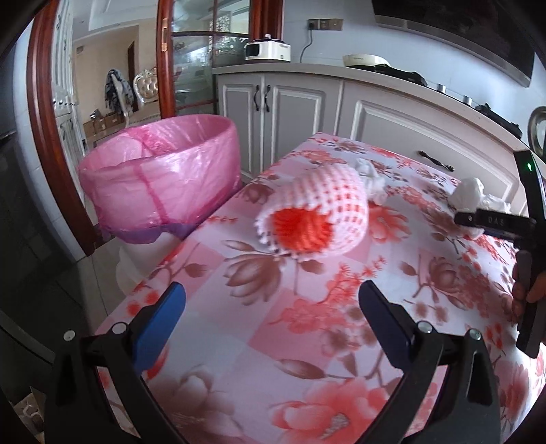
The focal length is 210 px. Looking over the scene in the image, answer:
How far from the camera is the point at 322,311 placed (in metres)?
0.15

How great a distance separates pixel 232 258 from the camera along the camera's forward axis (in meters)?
0.18

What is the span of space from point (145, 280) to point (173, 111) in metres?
1.20

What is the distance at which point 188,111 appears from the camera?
112.8 centimetres

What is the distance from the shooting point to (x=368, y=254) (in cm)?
19.0

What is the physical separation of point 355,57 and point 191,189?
97.9 centimetres

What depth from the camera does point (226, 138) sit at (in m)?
0.23

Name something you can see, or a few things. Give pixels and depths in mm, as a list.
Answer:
- floral counter (238, 341): 128 mm

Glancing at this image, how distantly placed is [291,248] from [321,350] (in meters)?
0.09

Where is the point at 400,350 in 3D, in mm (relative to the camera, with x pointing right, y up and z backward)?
(50, -50, -61)

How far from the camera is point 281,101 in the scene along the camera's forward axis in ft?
2.59

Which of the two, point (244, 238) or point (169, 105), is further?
point (169, 105)

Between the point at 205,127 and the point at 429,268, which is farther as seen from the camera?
the point at 205,127

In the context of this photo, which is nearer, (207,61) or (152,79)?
(207,61)

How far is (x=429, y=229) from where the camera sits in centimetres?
22.1

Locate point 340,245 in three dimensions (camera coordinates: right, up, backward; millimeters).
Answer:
(51, -15, -153)

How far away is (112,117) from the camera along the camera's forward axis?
3.40m

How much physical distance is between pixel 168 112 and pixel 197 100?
24.9cm
